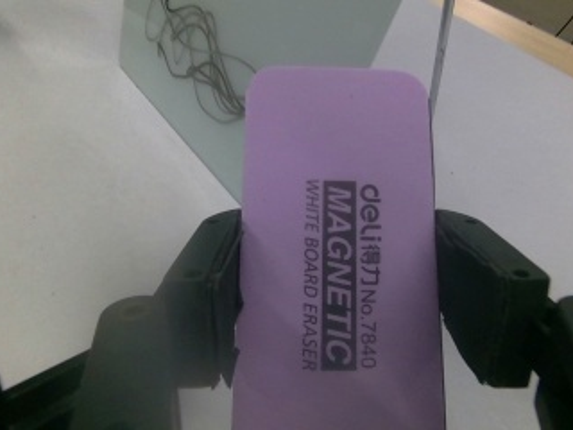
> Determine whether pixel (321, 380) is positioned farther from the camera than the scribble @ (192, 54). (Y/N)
N.
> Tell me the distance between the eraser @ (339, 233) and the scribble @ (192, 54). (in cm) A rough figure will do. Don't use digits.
Nineteen centimetres.
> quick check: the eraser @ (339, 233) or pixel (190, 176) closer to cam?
The eraser @ (339, 233).
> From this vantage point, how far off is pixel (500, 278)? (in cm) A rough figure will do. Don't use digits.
Six centimetres.
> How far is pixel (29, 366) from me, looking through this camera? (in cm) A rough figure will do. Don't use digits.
Seventeen centimetres.
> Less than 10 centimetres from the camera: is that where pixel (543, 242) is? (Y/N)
N.
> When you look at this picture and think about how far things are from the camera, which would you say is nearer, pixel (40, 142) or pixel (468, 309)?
Pixel (468, 309).
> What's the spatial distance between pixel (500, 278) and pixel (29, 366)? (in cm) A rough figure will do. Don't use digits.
Nineteen centimetres.
